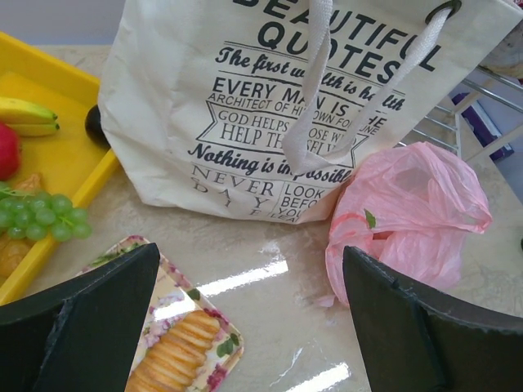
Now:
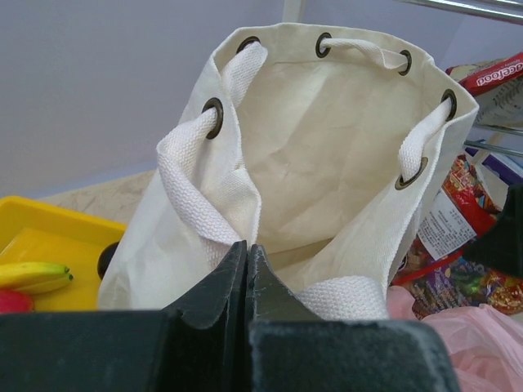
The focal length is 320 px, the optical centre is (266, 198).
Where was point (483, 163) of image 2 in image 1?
[462, 114]
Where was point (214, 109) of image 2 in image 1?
out of view
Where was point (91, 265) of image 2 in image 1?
[78, 121]
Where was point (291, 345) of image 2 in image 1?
on the gripper
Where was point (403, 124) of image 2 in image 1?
hidden
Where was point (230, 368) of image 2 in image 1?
on the gripper
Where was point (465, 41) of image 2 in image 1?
out of view
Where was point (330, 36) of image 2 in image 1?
out of view
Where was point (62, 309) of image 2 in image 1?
[47, 154]
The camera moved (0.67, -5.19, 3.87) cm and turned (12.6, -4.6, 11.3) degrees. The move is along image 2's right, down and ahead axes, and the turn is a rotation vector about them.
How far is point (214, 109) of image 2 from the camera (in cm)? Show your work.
Match in image 1: out of view, so can't triangulate
Estimated depth ≈ 20.0 cm
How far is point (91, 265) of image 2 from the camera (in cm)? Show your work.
Match in image 1: (78, 121)
Lens distortion: small
With the camera's turn undone = (78, 121) rotated by (-12.6, 4.6, -11.3) degrees = (110, 227)
Shift in y = 227 - 265 = -38 px
Pixels from centre = 227 - 198 = 29 px
Depth = (focal length × move down - pixels from centre × move ahead) / shift = (320 × (-5.19) - 29 × 3.87) / (-38) = (-1660.8 - 112.23) / (-38) = -1773.03 / (-38) = 46.7 cm
